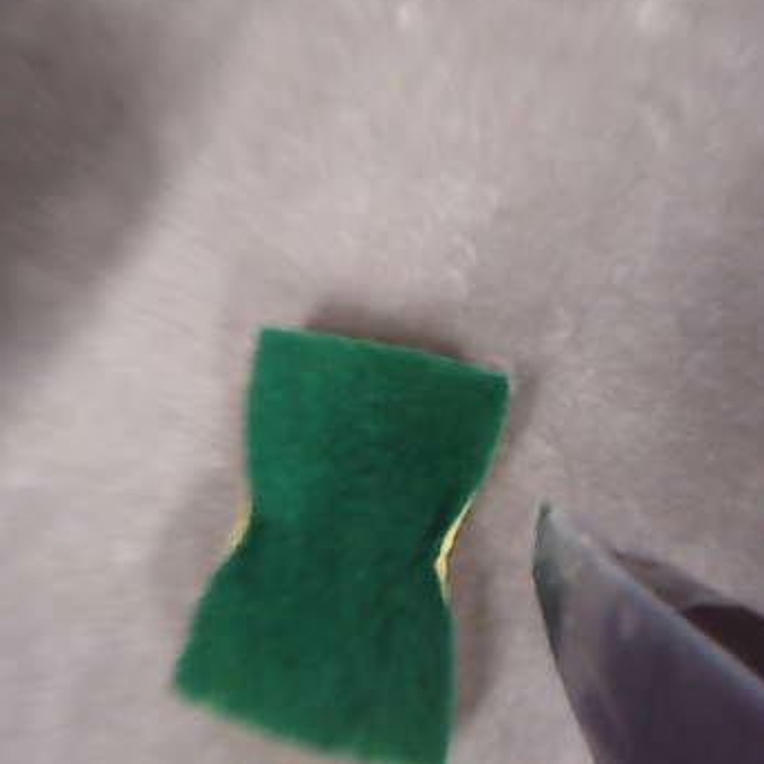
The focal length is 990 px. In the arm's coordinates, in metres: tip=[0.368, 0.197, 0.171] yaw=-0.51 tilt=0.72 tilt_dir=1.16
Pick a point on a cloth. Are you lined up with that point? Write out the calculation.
Cloth: at (351, 542)
Going straight down, the gripper lands at: (282, 603)
Offset right in the picture ≈ 0.018 m
Offset up in the picture ≈ 0.015 m
Picture right, in the arm's axes = (cos(yaw), sin(yaw)) = (cos(-0.51), sin(-0.51)) = (0.873, -0.488)
Picture up, in the arm's axes = (-sin(yaw), cos(yaw)) = (0.488, 0.873)
Move = offset right × picture right + offset up × picture up = 0.018 × (0.873, -0.488) + 0.015 × (0.488, 0.873) = (0.023, 0.004) m
Goal = tip + move = (0.368, 0.197) + (0.023, 0.004) = (0.391, 0.201) m
Distance to move = √(0.023² + 0.004²) = 0.023 m
Lined up (within 0.02 m)? 0.023 ≥ 0.02, so no
